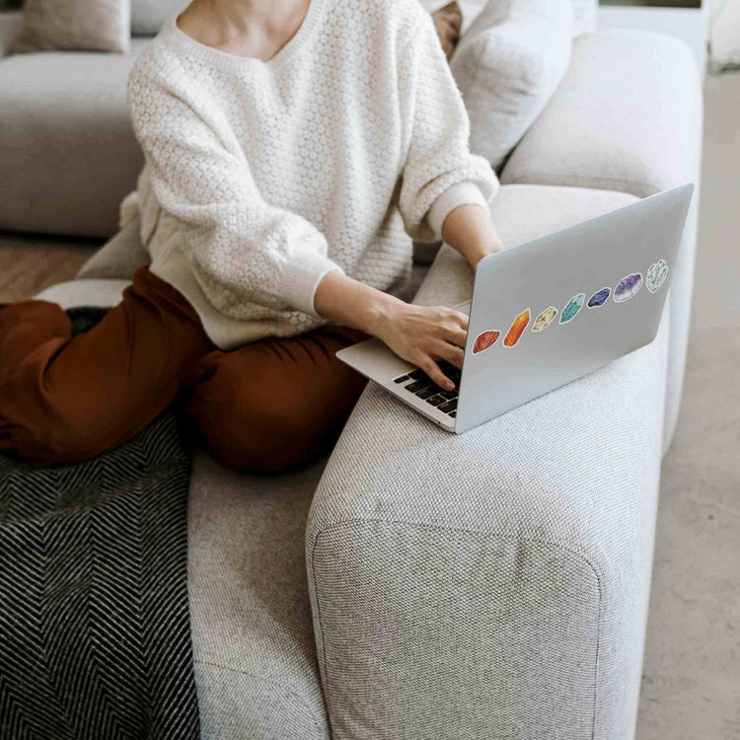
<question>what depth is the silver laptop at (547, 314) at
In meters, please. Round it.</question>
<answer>1.5 m</answer>
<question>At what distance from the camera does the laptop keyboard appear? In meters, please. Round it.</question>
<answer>1.6 m</answer>
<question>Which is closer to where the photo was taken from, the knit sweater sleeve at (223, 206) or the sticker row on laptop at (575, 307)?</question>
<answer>the sticker row on laptop</answer>
